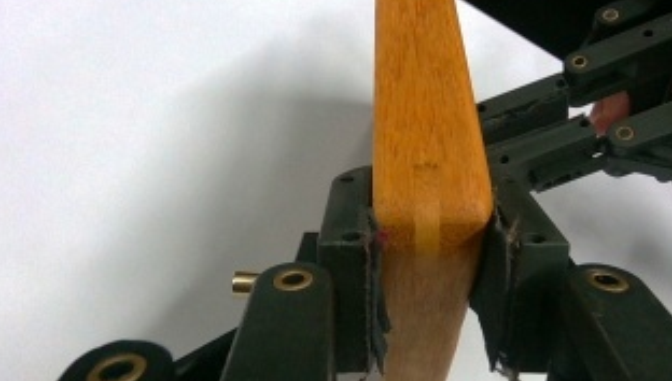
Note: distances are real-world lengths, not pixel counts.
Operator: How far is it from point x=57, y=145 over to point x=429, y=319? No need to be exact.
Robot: 18 cm
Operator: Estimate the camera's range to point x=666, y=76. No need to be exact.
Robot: 17 cm
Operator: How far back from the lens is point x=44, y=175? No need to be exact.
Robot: 20 cm
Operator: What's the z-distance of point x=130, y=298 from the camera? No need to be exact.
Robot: 18 cm
